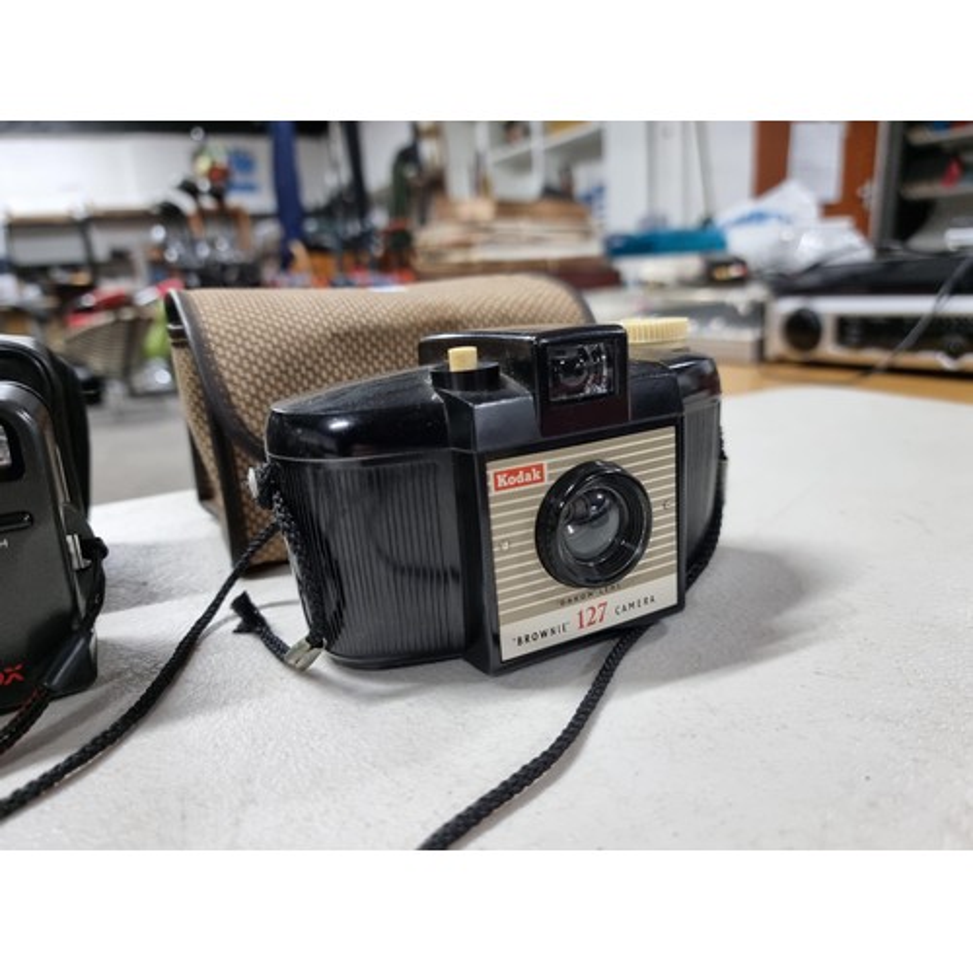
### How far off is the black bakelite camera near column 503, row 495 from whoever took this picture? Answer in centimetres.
23.3 cm

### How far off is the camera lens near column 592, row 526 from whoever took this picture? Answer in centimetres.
25.4 cm

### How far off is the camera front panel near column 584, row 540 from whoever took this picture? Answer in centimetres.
25.4 cm

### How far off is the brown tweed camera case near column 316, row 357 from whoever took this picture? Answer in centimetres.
31.0 cm

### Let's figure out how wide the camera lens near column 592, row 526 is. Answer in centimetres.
2.9 cm

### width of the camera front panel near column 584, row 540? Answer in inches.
2.1 in

